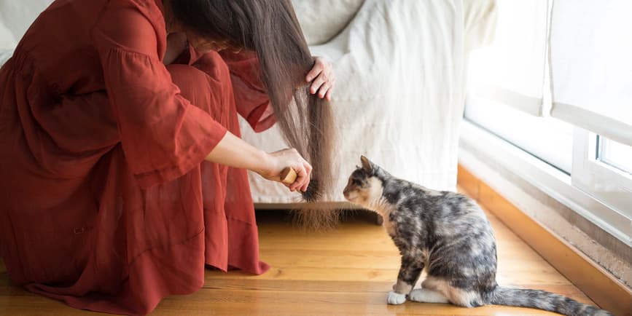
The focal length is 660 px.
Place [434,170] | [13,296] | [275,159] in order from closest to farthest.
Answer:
[275,159] → [13,296] → [434,170]

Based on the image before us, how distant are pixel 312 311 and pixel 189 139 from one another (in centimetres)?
52

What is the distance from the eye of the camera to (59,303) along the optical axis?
1.44 metres

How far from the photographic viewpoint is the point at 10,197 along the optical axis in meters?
1.41

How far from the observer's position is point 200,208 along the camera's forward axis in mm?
1413

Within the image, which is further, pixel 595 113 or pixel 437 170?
pixel 437 170

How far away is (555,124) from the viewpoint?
76.9 inches

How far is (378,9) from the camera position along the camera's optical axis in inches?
72.9

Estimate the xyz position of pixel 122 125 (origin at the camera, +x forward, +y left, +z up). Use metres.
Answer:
(1.11, 0.32, 0.05)

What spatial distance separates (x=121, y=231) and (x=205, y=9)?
1.88 ft

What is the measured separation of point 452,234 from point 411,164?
434 mm

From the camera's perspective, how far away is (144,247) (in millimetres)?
1398

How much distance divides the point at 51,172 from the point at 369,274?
766mm

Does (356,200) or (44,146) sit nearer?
(44,146)

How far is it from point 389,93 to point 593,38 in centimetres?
56

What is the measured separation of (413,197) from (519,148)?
807 millimetres

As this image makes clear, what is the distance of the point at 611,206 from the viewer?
57.3 inches

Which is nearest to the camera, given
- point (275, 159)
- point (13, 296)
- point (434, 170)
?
point (275, 159)

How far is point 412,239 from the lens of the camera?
144cm

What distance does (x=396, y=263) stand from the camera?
1.70 m

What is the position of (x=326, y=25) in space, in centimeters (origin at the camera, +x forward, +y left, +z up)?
(199, -3, 40)

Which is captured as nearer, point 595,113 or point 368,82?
point 595,113

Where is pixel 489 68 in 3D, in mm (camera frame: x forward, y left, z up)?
(2107, -551, 283)
